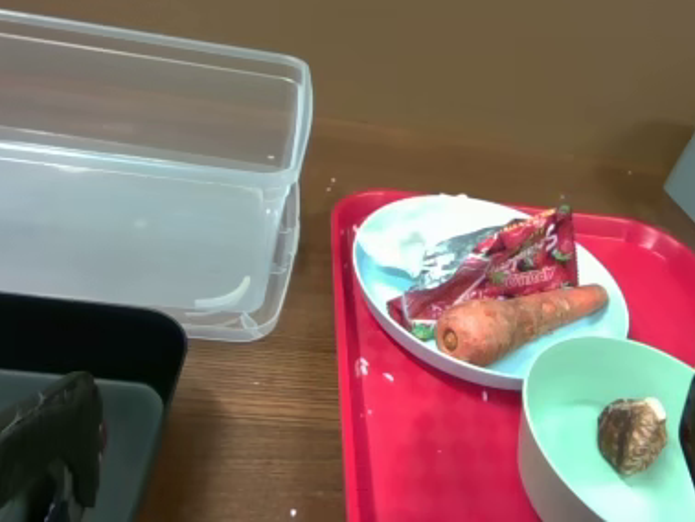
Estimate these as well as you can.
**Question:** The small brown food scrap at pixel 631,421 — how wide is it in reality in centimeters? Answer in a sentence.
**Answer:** The small brown food scrap at pixel 631,421 is approximately 3.2 centimetres in width.

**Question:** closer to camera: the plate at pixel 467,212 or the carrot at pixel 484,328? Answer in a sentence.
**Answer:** In this photo, of the plate at pixel 467,212 and the carrot at pixel 484,328, the one closer to the camera is the carrot.

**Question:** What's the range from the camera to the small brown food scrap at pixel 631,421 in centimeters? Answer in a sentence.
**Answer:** From the viewpoint of this photo, the small brown food scrap at pixel 631,421 is 29.0 centimetres away.

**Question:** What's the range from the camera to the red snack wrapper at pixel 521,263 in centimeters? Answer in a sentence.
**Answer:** The z-distance from the camera to the red snack wrapper at pixel 521,263 is 37.7 centimetres.

